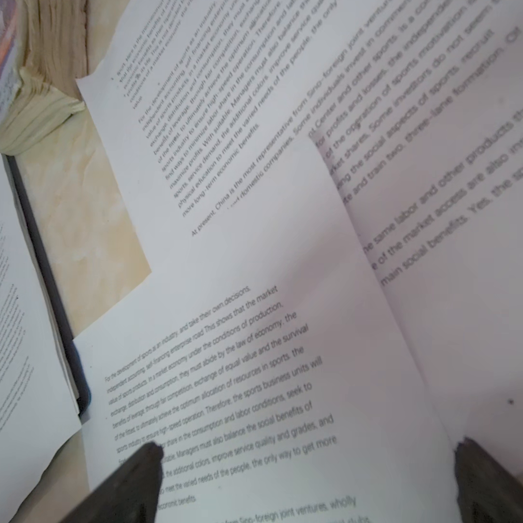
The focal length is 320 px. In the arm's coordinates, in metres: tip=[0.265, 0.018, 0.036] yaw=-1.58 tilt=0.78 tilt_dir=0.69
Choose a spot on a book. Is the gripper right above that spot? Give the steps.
Book: pixel (40, 14)
Where the gripper would land: (341, 431)
Offset right in the picture ≈ -0.191 m
Offset up in the picture ≈ 0.218 m
Picture right, in the arm's axes = (cos(yaw), sin(yaw)) = (cos(-1.58), sin(-1.58)) = (-0.009, -1.000)
Picture up, in the arm's axes = (-sin(yaw), cos(yaw)) = (1.000, -0.009)
Move = offset right × picture right + offset up × picture up = -0.191 × (-0.009, -1.000) + 0.218 × (1.000, -0.009) = (0.220, 0.189) m
Goal = tip + move = (0.265, 0.018) + (0.220, 0.189) = (0.485, 0.207) m
Distance to move = √(0.220² + 0.189²) = 0.290 m
Lined up (within 0.02 m)? 0.290 ≥ 0.02, so no
